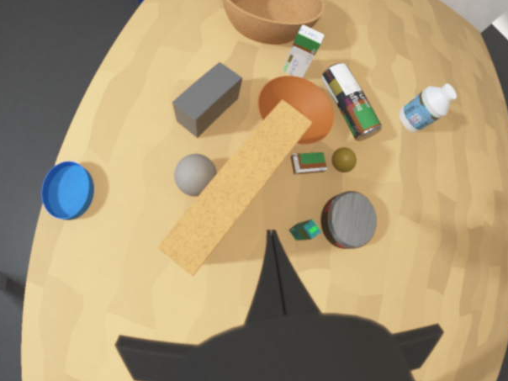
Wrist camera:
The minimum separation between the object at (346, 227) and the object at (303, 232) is 2.8 cm.
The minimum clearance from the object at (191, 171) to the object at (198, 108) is 3.7 cm.
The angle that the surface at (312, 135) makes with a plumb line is 48°.
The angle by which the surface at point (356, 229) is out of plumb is 90°.
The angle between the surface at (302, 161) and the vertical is 90°.
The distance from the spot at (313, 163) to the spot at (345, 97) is 12.6 cm.
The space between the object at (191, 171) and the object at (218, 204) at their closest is 1.1 cm.
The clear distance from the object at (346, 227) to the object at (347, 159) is 3.2 cm.
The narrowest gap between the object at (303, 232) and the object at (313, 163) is 7.3 cm.
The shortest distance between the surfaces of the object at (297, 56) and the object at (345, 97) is 2.8 cm.
